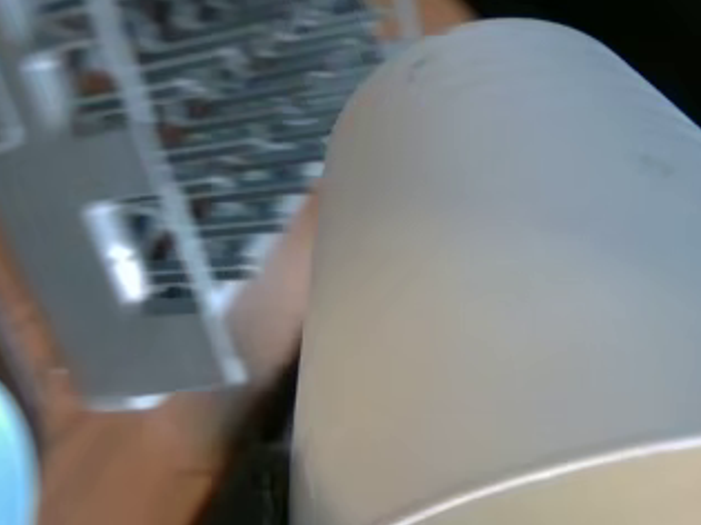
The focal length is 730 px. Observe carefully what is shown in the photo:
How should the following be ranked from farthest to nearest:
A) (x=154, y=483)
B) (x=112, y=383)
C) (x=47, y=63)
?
(x=154, y=483) → (x=112, y=383) → (x=47, y=63)

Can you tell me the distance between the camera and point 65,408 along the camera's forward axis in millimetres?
380

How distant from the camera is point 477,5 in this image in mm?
203

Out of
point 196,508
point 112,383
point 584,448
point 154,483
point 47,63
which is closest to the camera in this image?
point 584,448

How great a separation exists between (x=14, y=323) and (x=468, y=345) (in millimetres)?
327

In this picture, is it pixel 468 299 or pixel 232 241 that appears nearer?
pixel 468 299

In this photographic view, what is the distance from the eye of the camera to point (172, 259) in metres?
0.333

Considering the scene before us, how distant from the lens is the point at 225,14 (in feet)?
1.730

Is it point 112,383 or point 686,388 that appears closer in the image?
point 686,388

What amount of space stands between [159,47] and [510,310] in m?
0.442

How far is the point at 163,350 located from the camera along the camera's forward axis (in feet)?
1.172

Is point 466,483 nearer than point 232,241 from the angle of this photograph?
Yes

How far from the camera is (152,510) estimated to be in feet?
1.462

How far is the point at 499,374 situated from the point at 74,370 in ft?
1.162

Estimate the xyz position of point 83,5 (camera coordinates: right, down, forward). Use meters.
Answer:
(-0.107, -0.103, 0.275)

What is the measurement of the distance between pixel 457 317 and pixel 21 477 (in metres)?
0.268

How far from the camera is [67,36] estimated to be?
0.945 ft

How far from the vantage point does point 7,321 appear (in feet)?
1.114

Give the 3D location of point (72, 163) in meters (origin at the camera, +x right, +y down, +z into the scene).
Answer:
(-0.124, -0.044, 0.311)

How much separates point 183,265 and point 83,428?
0.424 ft

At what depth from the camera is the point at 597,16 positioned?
0.192 m

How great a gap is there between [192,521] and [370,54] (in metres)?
0.447

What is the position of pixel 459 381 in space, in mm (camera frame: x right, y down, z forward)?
(10, 11, 69)
